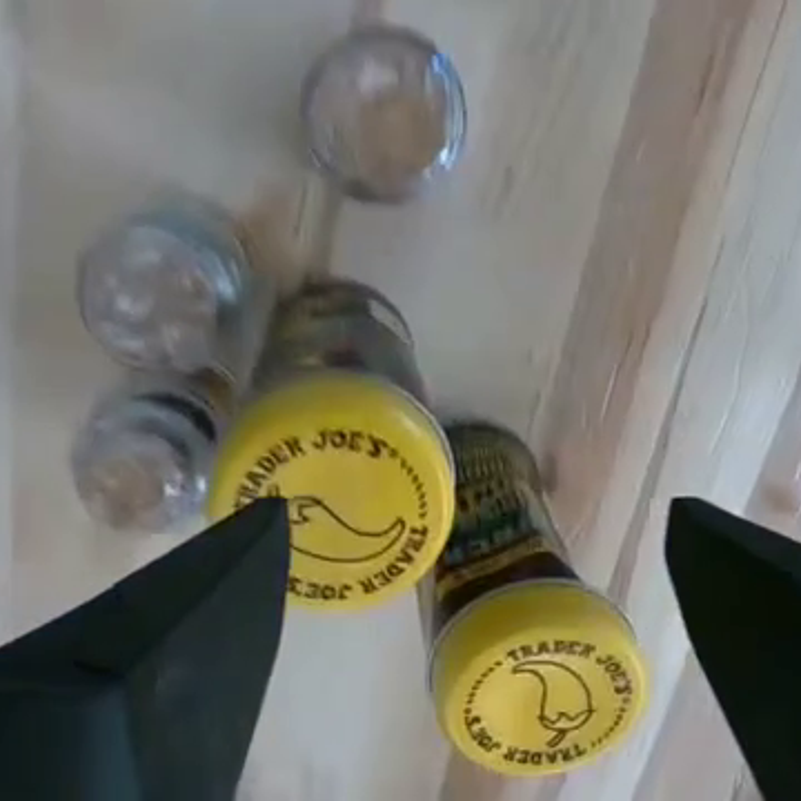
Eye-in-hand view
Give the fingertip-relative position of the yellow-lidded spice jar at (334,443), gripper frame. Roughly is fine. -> 25 mm to the left, 1 mm up and 29 mm forward, relative to the hand.
